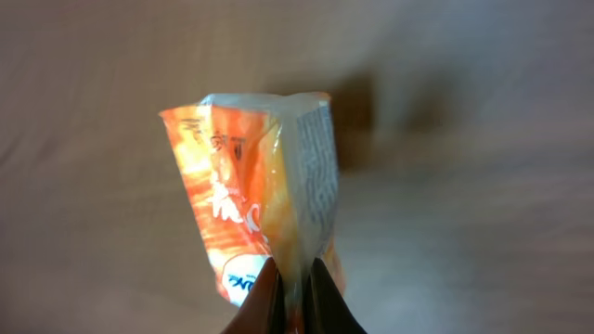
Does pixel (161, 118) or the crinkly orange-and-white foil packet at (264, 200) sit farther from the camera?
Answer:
pixel (161, 118)
